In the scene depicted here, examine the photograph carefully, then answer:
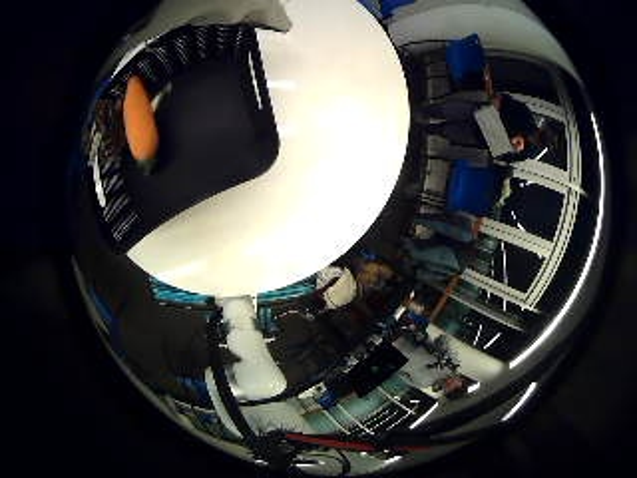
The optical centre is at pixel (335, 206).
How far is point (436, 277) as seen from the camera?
1.24m

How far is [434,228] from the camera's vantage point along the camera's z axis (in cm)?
125.7

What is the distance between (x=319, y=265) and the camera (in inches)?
17.95

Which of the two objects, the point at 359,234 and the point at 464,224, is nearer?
the point at 359,234

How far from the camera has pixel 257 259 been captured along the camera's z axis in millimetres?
335

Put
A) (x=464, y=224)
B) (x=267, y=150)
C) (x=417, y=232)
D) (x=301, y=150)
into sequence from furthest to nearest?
1. (x=417, y=232)
2. (x=464, y=224)
3. (x=301, y=150)
4. (x=267, y=150)

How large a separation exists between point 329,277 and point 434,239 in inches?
44.51

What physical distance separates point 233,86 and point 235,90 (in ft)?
0.04

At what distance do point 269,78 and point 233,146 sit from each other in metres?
0.17

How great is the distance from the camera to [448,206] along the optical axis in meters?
1.20

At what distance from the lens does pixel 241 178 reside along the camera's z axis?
17.1 cm

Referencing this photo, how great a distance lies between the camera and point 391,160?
20.58 inches

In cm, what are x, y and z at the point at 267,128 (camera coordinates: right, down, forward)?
(-10.1, -10.7, 19.0)

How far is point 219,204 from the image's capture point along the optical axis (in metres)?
0.26

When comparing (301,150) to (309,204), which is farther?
(309,204)

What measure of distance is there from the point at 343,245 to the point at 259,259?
266 millimetres

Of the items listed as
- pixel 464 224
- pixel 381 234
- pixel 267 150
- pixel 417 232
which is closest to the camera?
pixel 267 150

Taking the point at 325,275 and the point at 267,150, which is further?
the point at 325,275

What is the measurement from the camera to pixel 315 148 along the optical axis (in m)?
0.35

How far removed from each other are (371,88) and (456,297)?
10.872 feet

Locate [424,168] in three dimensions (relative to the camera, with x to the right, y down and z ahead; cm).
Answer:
(134.3, -53.1, 207.8)

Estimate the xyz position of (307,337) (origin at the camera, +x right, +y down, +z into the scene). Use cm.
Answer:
(-43.4, 192.0, 163.3)

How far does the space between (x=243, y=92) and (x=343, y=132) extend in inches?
10.28
